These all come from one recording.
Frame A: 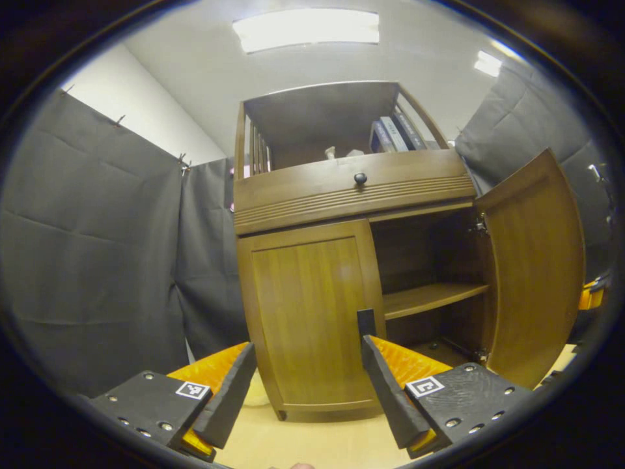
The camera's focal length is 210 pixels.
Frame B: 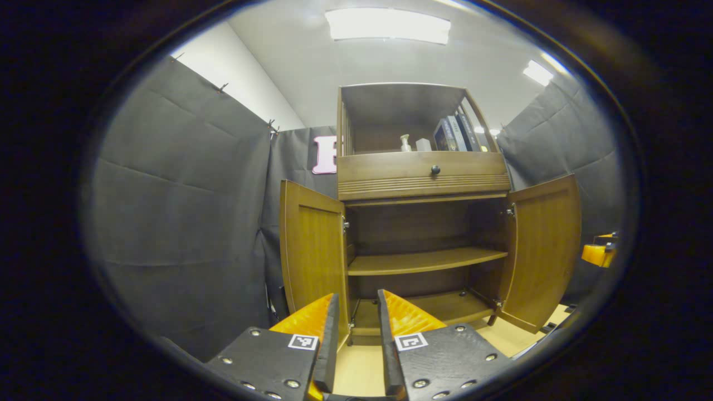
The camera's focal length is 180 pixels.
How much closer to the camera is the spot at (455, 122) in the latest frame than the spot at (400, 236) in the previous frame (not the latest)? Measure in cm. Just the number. 34.7
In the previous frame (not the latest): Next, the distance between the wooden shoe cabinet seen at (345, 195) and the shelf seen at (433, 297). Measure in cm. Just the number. 33.5
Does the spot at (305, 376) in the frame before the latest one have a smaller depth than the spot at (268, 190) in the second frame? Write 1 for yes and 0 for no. 1
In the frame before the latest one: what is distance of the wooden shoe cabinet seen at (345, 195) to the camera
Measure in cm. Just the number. 40.3
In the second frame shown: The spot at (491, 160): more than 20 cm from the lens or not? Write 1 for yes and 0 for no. 1
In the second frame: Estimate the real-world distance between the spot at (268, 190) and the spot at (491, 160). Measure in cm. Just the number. 83.5
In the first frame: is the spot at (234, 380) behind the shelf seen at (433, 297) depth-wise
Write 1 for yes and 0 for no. 0
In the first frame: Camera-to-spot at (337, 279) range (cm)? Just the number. 36.7
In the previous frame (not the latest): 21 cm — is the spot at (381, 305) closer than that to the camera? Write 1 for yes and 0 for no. 0
